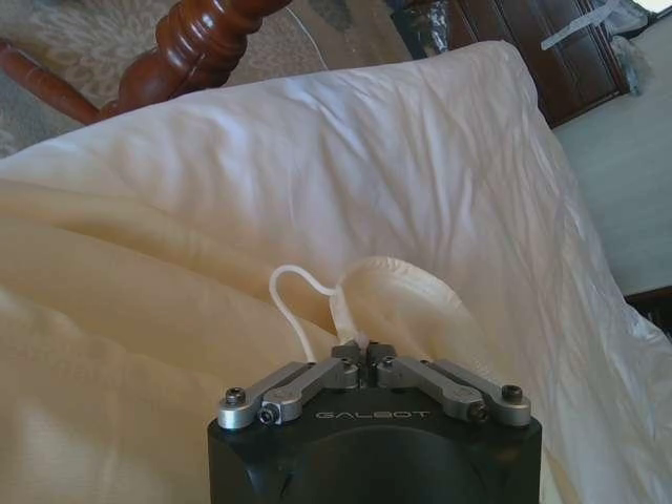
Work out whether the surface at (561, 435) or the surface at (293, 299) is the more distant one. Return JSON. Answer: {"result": "surface at (561, 435)"}
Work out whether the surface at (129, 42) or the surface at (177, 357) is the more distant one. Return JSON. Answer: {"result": "surface at (129, 42)"}
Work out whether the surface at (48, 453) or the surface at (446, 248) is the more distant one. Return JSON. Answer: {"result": "surface at (446, 248)"}
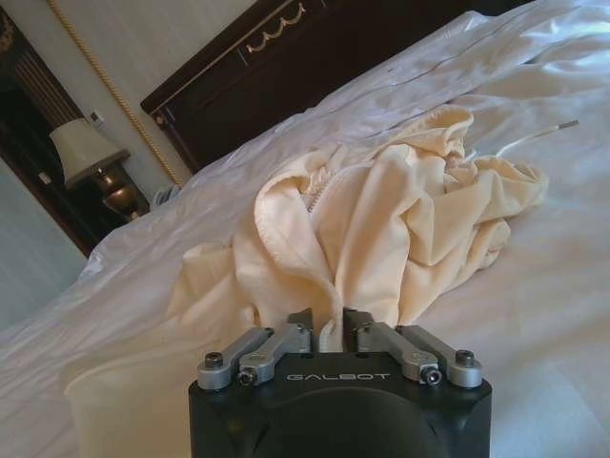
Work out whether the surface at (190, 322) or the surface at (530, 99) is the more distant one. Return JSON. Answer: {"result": "surface at (530, 99)"}
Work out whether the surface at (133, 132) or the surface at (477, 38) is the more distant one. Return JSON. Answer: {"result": "surface at (133, 132)"}
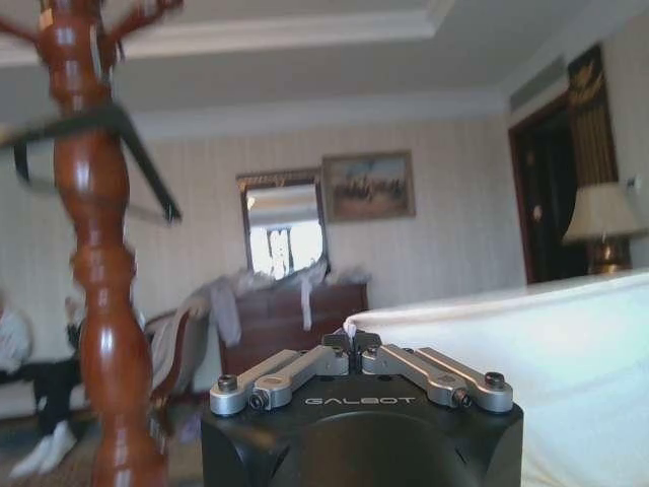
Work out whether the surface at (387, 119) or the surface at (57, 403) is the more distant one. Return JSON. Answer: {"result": "surface at (387, 119)"}
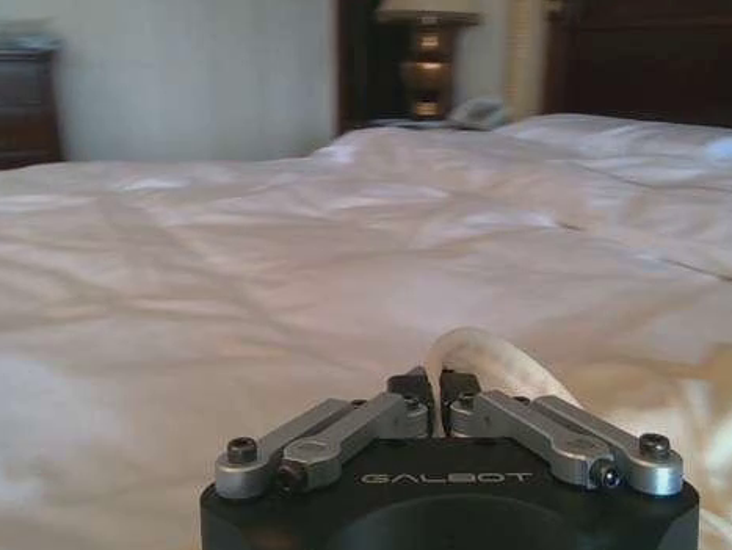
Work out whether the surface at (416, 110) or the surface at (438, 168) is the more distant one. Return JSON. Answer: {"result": "surface at (416, 110)"}
